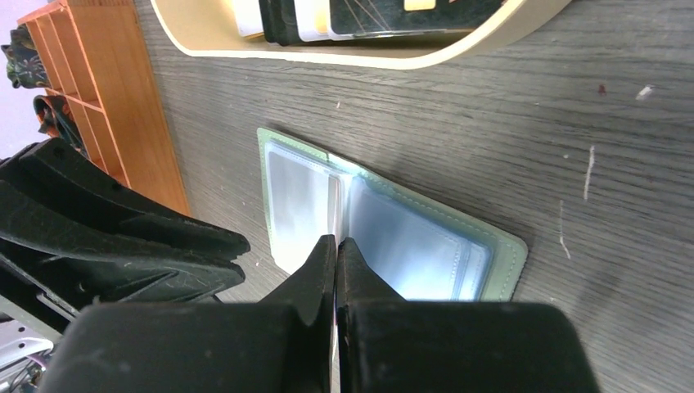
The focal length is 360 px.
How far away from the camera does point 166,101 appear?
0.323 metres

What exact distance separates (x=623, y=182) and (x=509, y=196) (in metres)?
0.033

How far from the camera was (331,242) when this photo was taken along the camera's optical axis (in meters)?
0.134

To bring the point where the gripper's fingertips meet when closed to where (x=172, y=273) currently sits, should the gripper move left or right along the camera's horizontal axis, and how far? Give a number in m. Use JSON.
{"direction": "left", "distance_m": 0.090}

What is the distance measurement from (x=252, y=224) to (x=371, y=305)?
261 mm

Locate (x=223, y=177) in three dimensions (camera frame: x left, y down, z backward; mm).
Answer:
(98, -20, -292)

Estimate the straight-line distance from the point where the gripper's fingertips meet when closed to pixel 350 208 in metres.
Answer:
0.031

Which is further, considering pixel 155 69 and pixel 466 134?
pixel 155 69

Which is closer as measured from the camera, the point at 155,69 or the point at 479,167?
the point at 479,167

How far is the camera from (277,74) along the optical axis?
193 mm

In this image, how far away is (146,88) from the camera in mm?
321

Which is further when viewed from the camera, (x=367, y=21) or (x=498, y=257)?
(x=498, y=257)

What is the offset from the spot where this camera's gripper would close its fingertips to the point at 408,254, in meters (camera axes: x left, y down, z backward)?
(-0.032, 0.006, -0.009)

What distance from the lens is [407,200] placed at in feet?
0.507

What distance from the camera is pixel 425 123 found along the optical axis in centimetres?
13.7

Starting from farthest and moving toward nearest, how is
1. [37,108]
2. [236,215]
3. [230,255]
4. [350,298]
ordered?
[37,108]
[236,215]
[230,255]
[350,298]

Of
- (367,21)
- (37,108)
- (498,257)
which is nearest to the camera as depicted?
(367,21)

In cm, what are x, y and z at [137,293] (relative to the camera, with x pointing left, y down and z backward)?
(11.1, 5.0, -19.1)

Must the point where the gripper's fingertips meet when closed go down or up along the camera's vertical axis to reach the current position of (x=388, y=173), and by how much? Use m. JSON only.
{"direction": "up", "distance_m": 0.030}

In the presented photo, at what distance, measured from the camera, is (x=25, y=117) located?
60.2cm

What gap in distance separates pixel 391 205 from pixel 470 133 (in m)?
0.047

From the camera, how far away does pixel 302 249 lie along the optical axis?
22.0 centimetres

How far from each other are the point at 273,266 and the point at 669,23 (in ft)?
0.846

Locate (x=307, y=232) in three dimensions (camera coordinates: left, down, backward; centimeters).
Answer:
(2.1, 1.9, -21.0)

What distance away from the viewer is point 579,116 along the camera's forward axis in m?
0.100

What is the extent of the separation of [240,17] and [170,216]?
0.113 m

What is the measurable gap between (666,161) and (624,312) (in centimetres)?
4.9
